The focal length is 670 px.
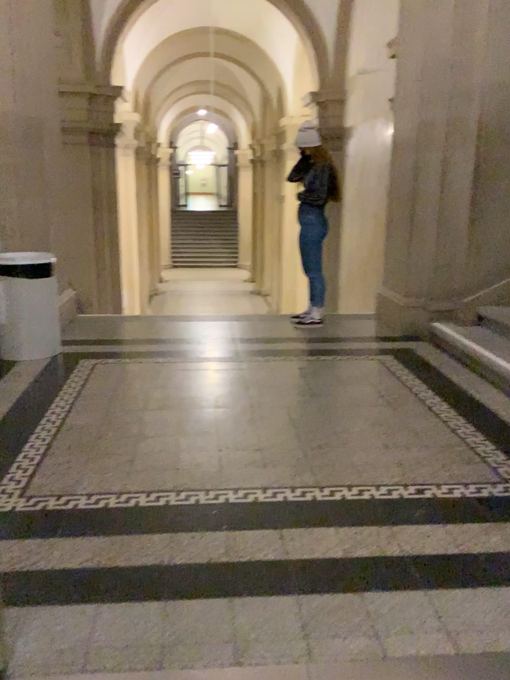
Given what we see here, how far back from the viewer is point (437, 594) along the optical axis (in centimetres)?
206

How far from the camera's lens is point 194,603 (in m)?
2.01

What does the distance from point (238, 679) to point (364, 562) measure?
0.67 m

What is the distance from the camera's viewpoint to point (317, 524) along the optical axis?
248 cm

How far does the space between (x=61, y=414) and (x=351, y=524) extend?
1.82 m

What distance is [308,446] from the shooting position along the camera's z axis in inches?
126

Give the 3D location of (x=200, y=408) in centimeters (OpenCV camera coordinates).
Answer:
(-30, 38, 372)

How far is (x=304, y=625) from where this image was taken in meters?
1.92

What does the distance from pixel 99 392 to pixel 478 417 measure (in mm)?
2166

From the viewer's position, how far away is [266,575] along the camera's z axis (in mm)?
2156

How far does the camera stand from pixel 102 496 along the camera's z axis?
2.67 metres

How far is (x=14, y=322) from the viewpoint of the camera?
15.3ft

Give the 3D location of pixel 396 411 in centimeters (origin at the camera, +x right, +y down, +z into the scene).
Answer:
(79, 40, 371)

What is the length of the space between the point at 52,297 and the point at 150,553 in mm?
2947

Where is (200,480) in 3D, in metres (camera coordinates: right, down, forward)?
(-0.23, 0.59, 2.82)

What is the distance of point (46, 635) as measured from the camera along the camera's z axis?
1.86m
